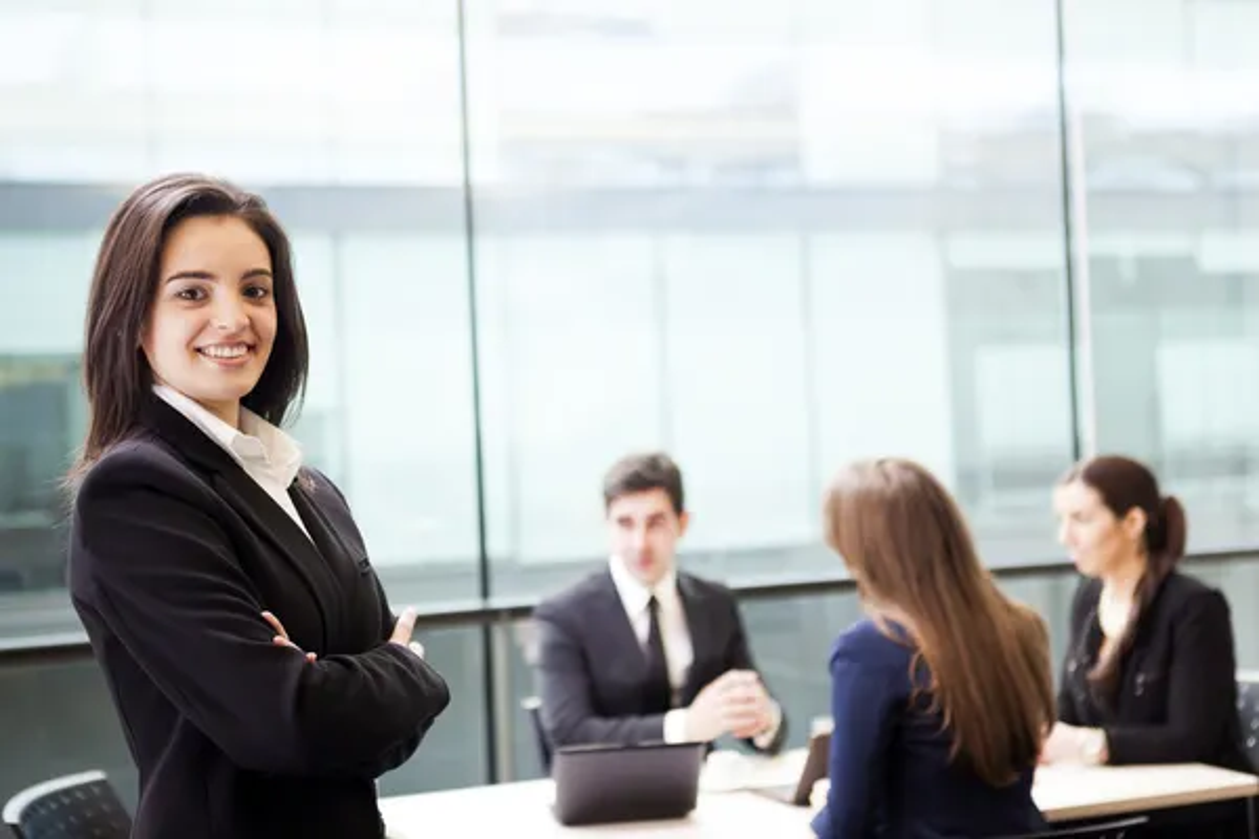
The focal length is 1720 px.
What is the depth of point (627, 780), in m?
3.62
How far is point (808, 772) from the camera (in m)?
3.78
